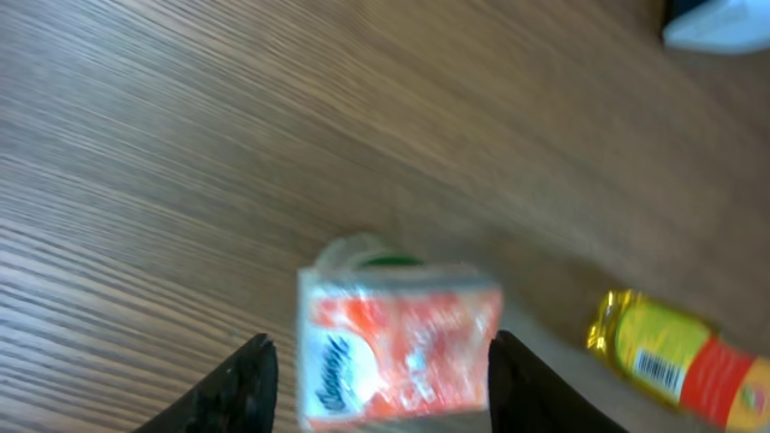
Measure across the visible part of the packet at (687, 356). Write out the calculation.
True span ≈ 5.7 cm
Edge pixels: (667, 404), (703, 320)
Span in the image = √((703 - 667)² + (404 - 320)²) = 91 px
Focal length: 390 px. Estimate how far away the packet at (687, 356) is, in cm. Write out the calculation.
Depth = focal length · true span / span in the image = 390 · 5.7 / 91 = 24.4 cm
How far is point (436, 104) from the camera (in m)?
0.246
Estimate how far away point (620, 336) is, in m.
0.274
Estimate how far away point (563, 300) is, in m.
0.292
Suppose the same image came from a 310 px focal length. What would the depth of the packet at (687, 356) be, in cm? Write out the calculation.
Depth = focal length · true span / span in the image = 310 · 5.7 / 91 = 19.4 cm
